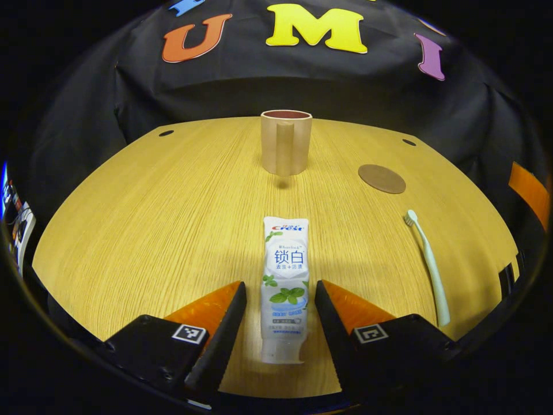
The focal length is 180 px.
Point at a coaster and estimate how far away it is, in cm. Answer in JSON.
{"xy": [378, 176], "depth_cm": 29.3}
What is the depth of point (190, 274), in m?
0.150
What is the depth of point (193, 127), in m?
0.492
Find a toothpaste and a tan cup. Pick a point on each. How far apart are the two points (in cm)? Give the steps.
Toothpaste: at (283, 300), depth: about 12.6 cm
Tan cup: at (286, 140), depth: about 21.0 cm
Difference in the image plane: about 17.6 cm
Depth difference = 21.0 - 12.6 = 8.4 cm
Distance = sqrt(difference in the image plane^2 + depth difference^2) = sqrt(17.6^2 + 8.4^2) = 19.5 cm
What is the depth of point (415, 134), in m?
0.559
